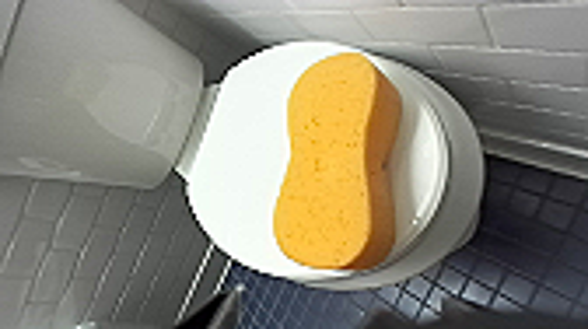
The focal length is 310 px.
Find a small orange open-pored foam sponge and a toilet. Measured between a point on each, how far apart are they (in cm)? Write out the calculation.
Small orange open-pored foam sponge: pixel (334, 211), depth: about 29.7 cm
Toilet: pixel (113, 120), depth: about 56.7 cm
Gap across the image: about 39.0 cm
Depth gap = 56.7 - 29.7 = 27.0 cm
Distance = sqrt(gap across the image^2 + depth gap^2) = sqrt(39.0^2 + 27.0^2) = 47.4 cm
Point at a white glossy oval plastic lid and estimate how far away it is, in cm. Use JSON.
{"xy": [236, 173], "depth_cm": 55.5}
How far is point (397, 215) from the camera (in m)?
0.322
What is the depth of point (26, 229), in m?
0.717
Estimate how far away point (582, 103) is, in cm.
36.8
